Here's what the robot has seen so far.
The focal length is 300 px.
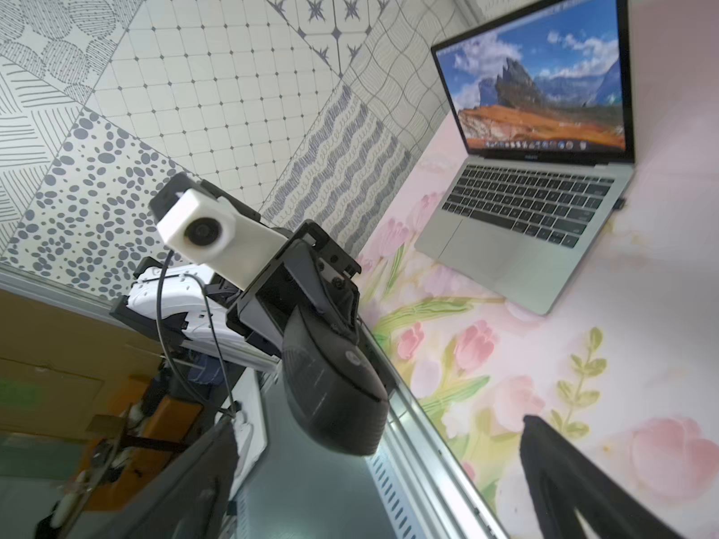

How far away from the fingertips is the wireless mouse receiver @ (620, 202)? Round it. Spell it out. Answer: Forty-three centimetres.
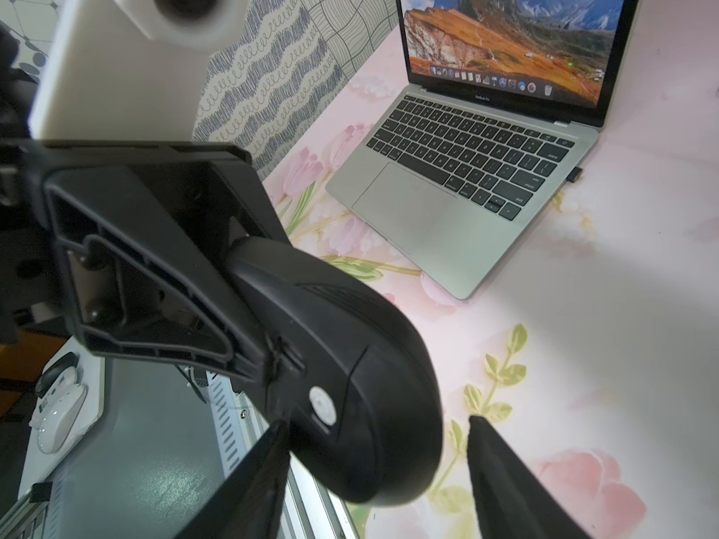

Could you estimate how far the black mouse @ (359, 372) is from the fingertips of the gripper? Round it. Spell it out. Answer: Four centimetres.
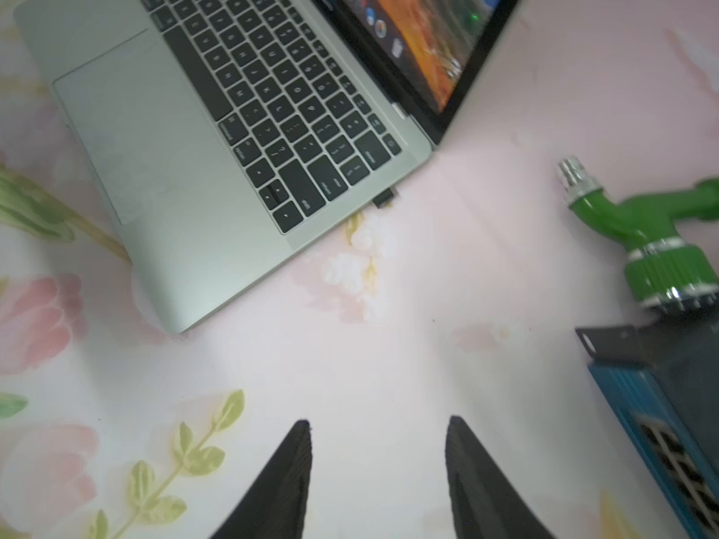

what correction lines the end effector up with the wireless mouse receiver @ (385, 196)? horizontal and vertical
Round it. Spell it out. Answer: Zero centimetres right, three centimetres up.
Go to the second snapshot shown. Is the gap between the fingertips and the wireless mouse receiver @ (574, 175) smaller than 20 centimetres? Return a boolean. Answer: False
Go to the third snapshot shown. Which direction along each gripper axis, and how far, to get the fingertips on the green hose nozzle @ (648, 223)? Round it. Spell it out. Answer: Sixteen centimetres right, three centimetres up, eleven centimetres forward.
